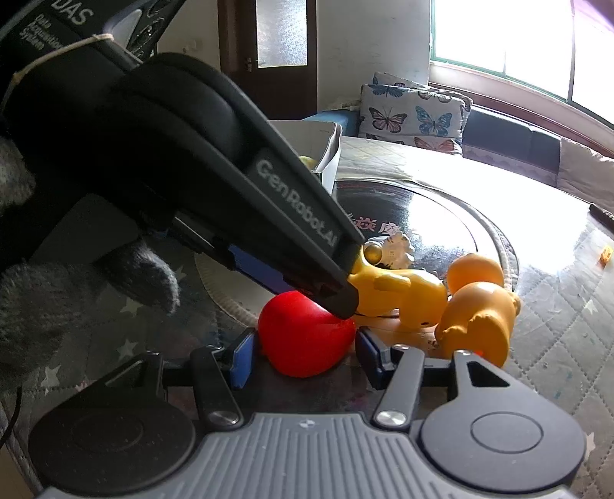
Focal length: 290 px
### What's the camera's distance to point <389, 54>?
about 142.9 cm

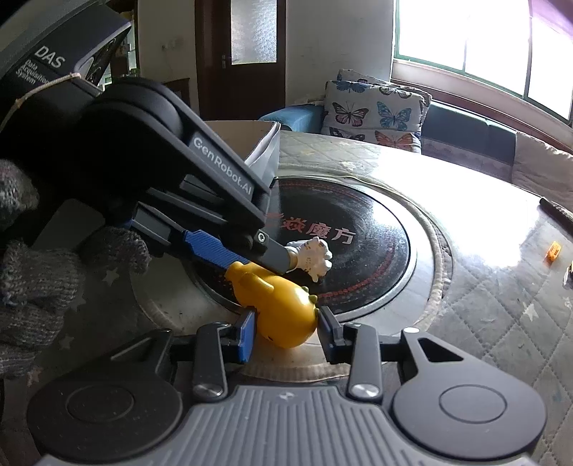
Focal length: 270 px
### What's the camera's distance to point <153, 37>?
about 175.8 cm

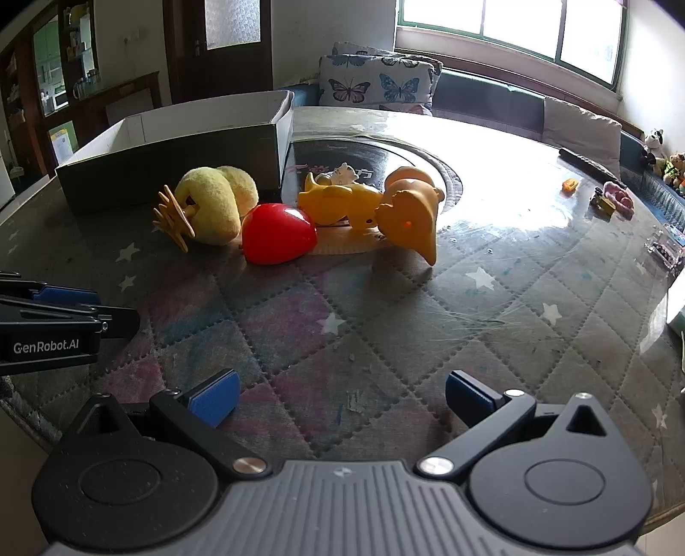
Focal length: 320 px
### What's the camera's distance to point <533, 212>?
about 29.5 cm

